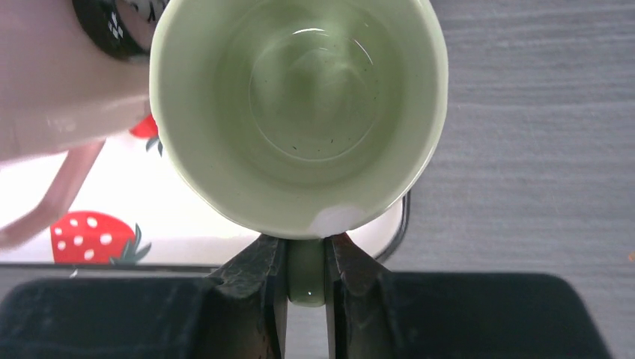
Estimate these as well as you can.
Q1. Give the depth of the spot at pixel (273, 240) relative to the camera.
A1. roughly 10.8 cm

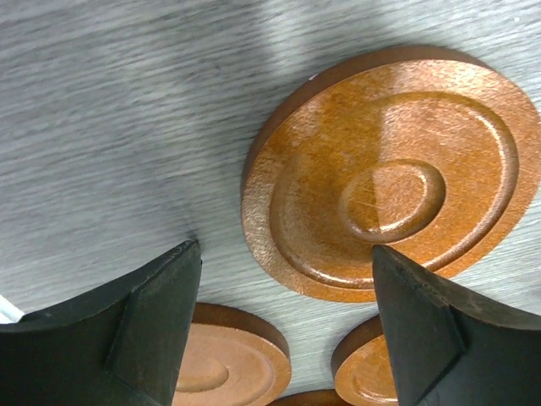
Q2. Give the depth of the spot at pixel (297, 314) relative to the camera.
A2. roughly 18.7 cm

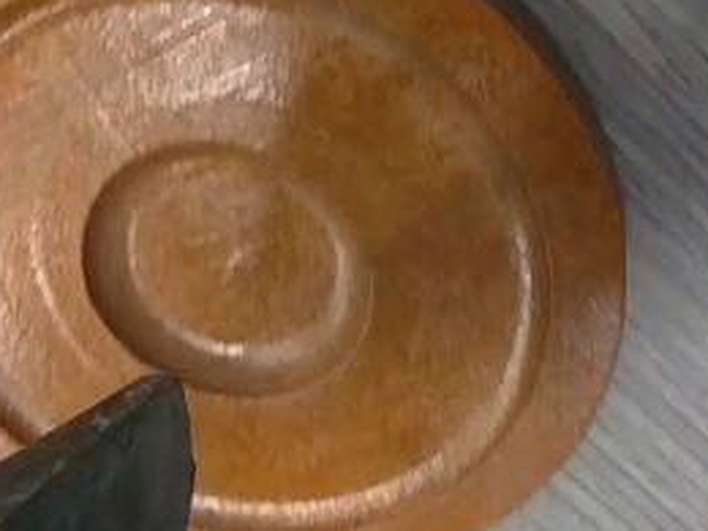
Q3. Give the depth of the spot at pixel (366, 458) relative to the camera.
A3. roughly 17.7 cm

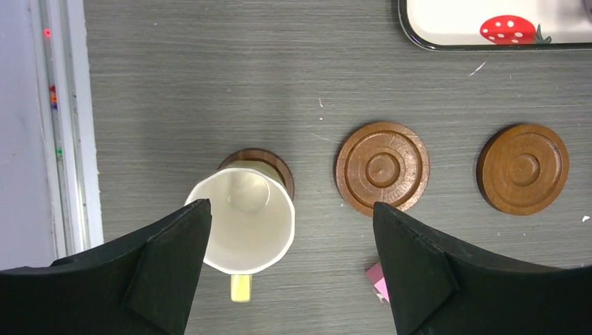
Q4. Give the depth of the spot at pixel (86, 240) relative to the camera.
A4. roughly 34.1 cm

